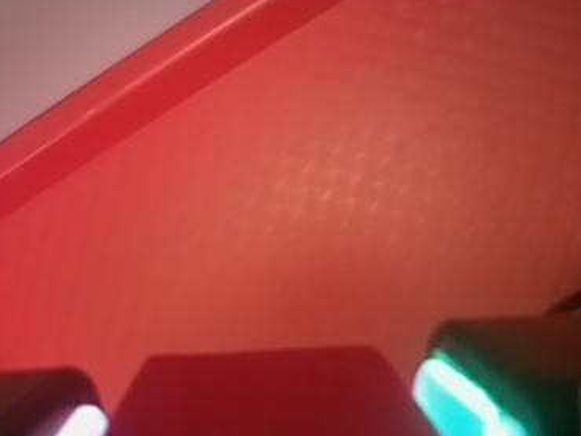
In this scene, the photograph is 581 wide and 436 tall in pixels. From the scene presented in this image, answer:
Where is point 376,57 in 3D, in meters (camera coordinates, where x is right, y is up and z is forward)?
(0.032, 0.059, 0.191)

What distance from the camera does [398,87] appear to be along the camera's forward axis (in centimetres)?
19.1

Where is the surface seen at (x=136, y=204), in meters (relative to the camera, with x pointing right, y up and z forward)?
(-0.060, 0.005, 0.200)

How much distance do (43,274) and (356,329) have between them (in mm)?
125

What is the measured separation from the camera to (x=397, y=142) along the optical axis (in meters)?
0.191

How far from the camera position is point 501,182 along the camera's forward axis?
188 mm

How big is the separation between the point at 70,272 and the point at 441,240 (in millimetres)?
143

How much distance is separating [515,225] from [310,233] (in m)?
0.073

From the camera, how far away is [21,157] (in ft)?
0.637

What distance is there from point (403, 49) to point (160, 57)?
8.9 cm

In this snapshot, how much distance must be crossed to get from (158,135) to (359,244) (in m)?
0.087

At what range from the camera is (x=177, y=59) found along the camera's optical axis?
188mm

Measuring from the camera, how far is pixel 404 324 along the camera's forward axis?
0.191m

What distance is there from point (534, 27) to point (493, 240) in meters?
0.078

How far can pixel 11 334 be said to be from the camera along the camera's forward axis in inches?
8.07

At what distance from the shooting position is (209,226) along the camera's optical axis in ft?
0.646

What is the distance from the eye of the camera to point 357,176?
0.192 meters

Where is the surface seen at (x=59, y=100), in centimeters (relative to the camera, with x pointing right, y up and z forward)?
(-8.9, 4.5, 19.4)
